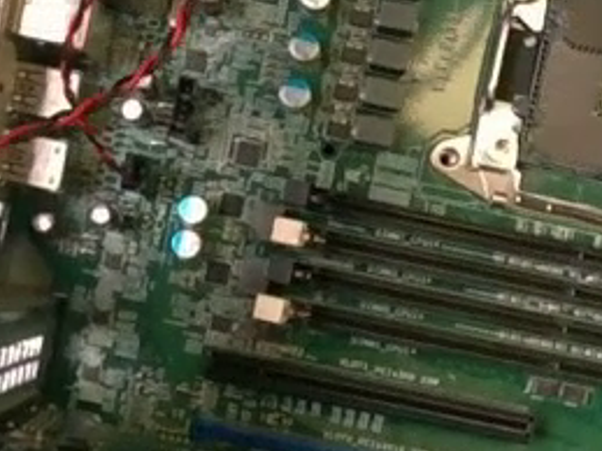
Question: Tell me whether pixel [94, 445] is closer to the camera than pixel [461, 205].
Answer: yes

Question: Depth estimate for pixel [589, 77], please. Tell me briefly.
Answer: 25.4 cm from the camera.

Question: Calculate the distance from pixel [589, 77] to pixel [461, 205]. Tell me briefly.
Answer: About 4.9 cm, straight-line.

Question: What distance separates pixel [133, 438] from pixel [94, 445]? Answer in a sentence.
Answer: My estimate is 1.6 cm.

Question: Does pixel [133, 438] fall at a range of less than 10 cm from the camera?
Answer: no

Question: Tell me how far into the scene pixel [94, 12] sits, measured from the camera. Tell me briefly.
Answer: Looks like 23.3 cm.

